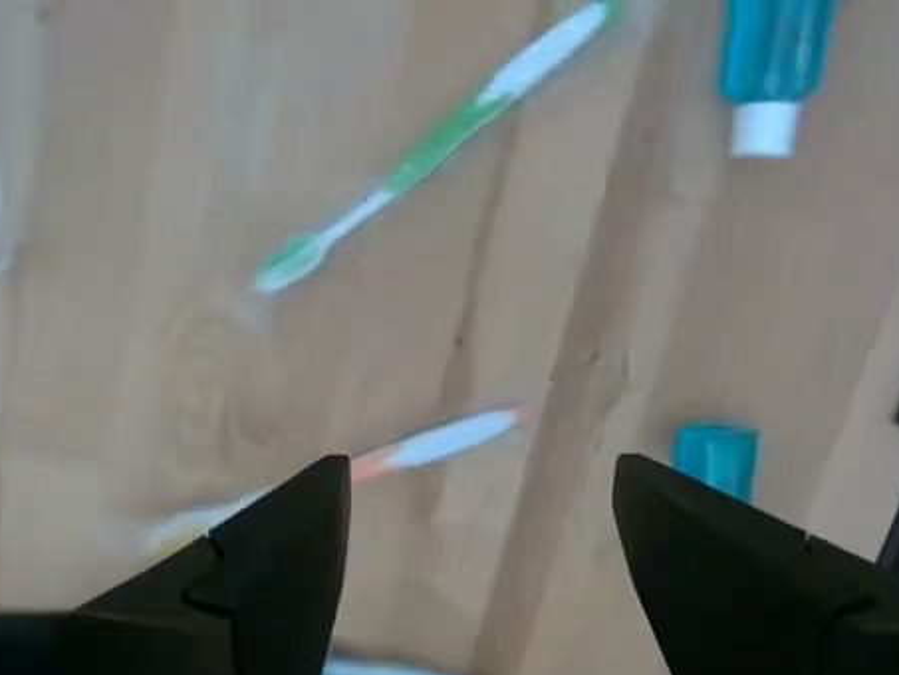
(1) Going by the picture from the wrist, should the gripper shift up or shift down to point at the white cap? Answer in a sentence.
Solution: Per the wrist feed, pointing the jaws at the white cap needs a move up.
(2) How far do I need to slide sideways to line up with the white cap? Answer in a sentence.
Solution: To line the gripper up with the white cap, it needs to move 12.3 cm right.
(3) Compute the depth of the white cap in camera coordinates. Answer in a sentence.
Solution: The estimated depth of the white cap from the camera is 24.6 cm.
